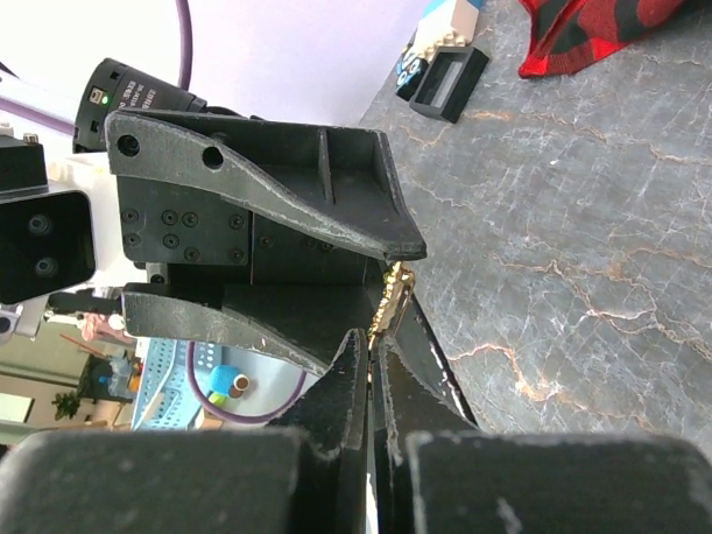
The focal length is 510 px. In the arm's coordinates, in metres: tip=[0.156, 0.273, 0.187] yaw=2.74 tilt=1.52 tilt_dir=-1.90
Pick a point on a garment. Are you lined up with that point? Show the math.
Garment: at (583, 28)
Spot straight below the gripper: (674, 441)
Offset right in the image ≈ 0.040 m, after correcting for the viewing angle (in raw pixels, the point is left of the landing spot)
Offset up in the image ≈ 0.278 m
Image right, in the arm's axes = (cos(yaw), sin(yaw)) = (cos(2.74), sin(2.74)) = (-0.920, 0.391)
Image up, in the arm's axes = (-sin(yaw), cos(yaw)) = (-0.391, -0.920)
Move = offset right × image right + offset up × image up = 0.040 × (-0.920, 0.391) + 0.278 × (-0.391, -0.920) = (-0.145, -0.240) m
Target = tip + move = (0.156, 0.273) + (-0.145, -0.240) = (0.011, 0.033) m
Distance to move = √((-0.145)² + (-0.240)²) = 0.280 m
Lined up (within 0.02 m)? 0.280 ≥ 0.02, so no
